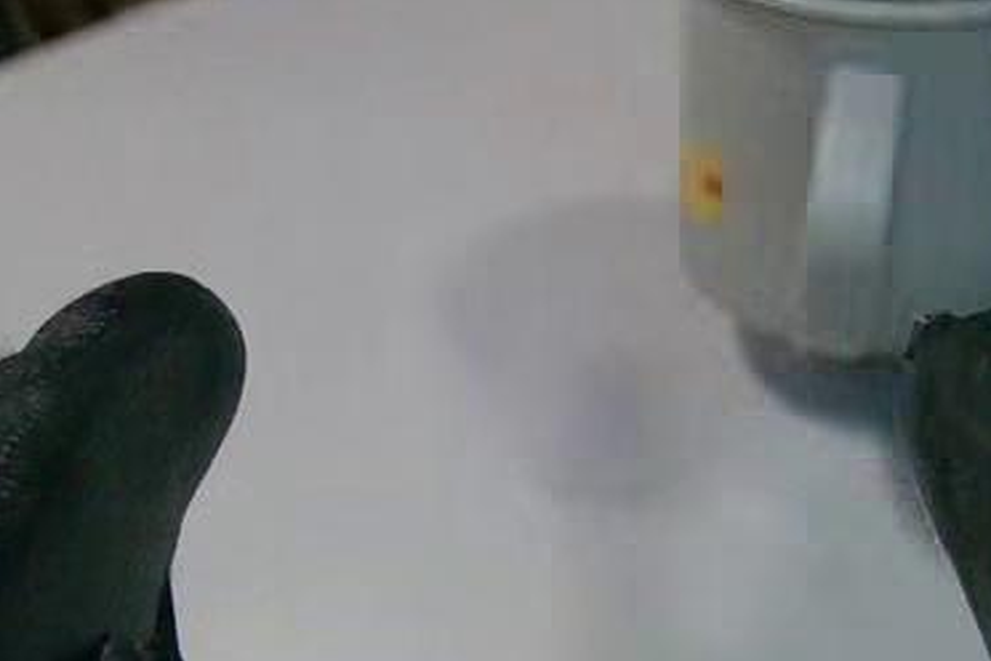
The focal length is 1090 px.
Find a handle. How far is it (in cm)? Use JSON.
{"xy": [848, 219], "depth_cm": 19.0}
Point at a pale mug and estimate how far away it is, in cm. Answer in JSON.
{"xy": [872, 131], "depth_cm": 19.1}
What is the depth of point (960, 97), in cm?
19.2
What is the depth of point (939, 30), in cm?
18.6
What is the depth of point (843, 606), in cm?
20.1
